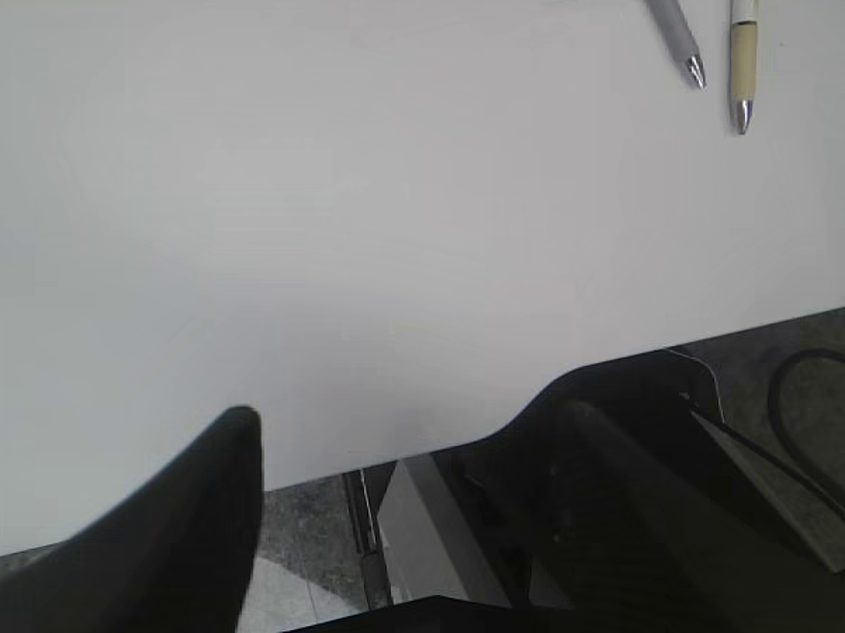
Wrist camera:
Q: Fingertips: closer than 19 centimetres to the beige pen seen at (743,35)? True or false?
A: False
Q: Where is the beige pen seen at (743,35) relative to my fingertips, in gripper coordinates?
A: 16.8 centimetres right, 5.8 centimetres up and 26.6 centimetres forward
